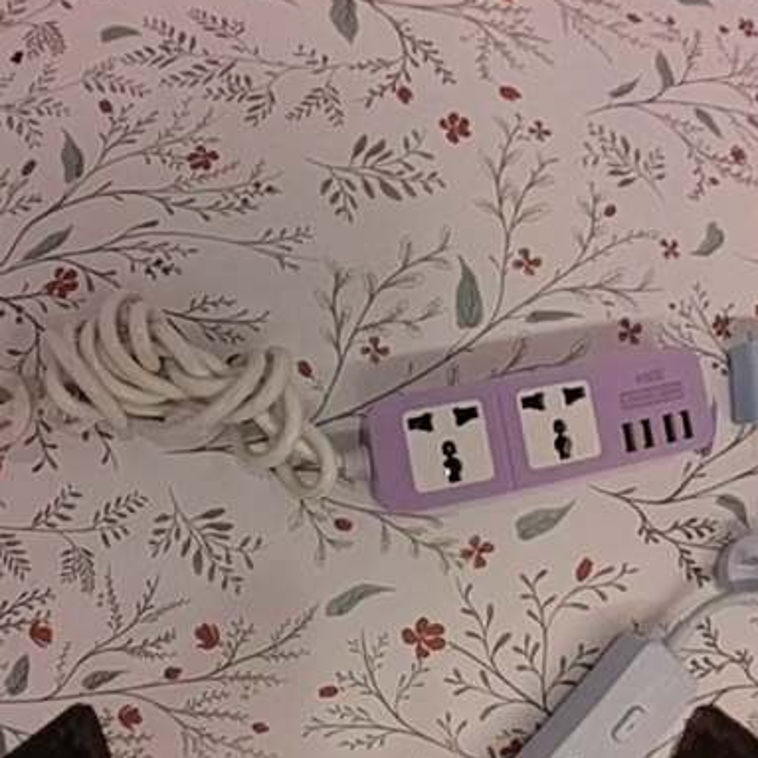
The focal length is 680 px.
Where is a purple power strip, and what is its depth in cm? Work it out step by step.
Pixel: (485, 438)
Edge pixels: (525, 372), (549, 482)
Apparent span = √((549 - 525)² + (482 - 372)²) = 113 px
True span ≈ 4.8 cm
Depth = focal length × true span / apparent span = 680 × 4.8 / 113 = 28.9 cm
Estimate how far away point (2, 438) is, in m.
0.282
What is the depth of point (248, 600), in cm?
28.9
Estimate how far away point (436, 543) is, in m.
0.301
